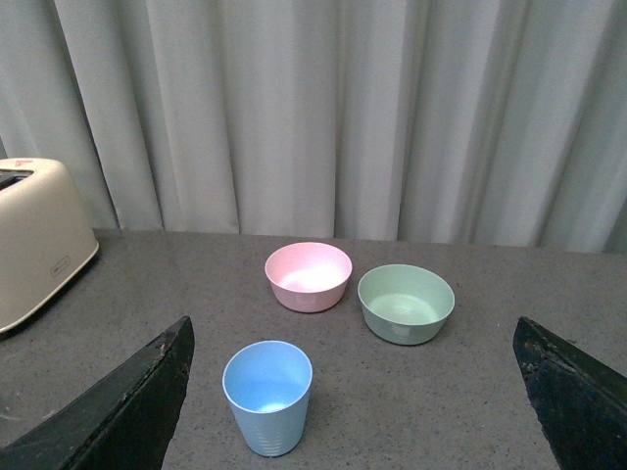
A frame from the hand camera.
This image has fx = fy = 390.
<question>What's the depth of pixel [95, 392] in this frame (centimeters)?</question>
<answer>Roughly 7.1 cm from the viewpoint.</answer>
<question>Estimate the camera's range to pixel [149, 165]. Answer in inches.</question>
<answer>The depth is 25.7 in.</answer>
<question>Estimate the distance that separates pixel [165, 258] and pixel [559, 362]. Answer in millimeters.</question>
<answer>That's roughly 626 mm.</answer>
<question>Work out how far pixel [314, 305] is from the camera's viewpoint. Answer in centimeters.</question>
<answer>Roughly 50.7 cm from the viewpoint.</answer>
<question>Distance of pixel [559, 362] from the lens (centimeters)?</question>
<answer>Pixel [559, 362] sits about 8.2 cm away.</answer>
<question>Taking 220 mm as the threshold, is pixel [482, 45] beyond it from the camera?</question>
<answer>Yes</answer>
